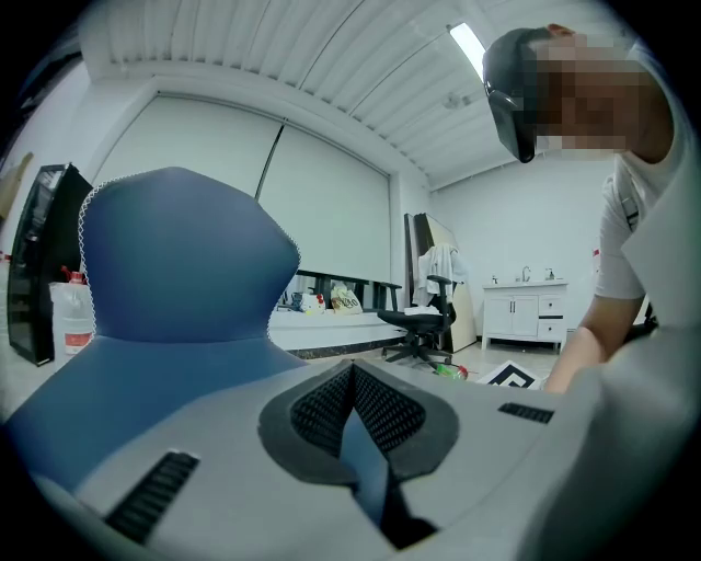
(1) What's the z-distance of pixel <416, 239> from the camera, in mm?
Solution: 2247
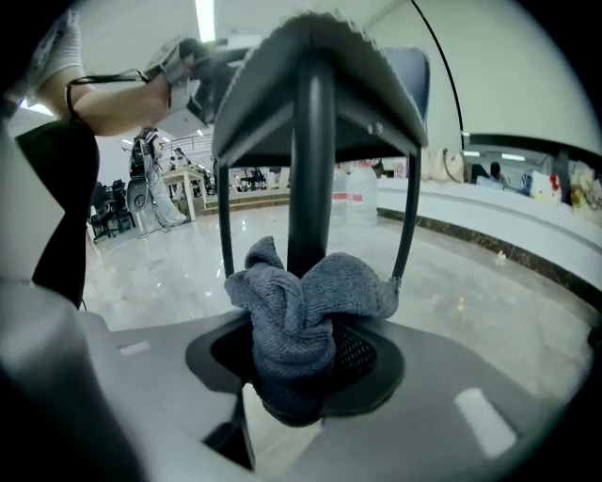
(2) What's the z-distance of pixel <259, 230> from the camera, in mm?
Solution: 1162
